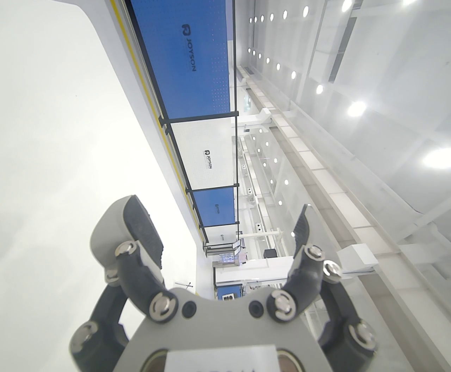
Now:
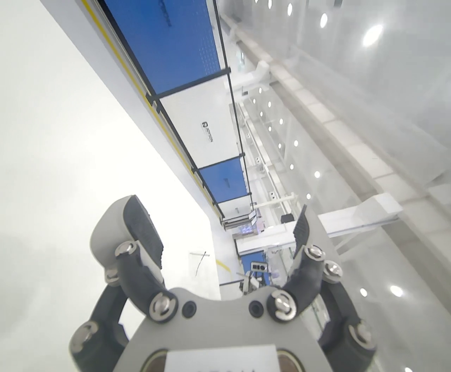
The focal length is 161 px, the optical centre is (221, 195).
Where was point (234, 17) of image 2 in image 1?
[248, 69]
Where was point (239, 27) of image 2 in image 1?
[250, 78]
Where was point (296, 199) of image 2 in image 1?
[281, 236]
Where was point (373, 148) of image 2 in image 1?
[354, 201]
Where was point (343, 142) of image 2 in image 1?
[327, 190]
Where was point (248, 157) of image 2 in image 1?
[241, 186]
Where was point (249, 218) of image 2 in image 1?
[233, 247]
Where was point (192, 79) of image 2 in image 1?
[203, 113]
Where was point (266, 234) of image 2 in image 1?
[247, 267]
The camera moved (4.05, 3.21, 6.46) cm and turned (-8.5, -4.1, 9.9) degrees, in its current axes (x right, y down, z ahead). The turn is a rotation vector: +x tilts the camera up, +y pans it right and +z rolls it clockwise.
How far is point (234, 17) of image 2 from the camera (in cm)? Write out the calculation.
Same point in image 1: (248, 69)
Lens distortion: too large to triangulate
Depth by eye ≈ 517.7 cm
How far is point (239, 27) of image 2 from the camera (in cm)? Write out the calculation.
Same point in image 1: (250, 78)
Lens distortion: too large to triangulate
Depth by eye ≈ 487.1 cm
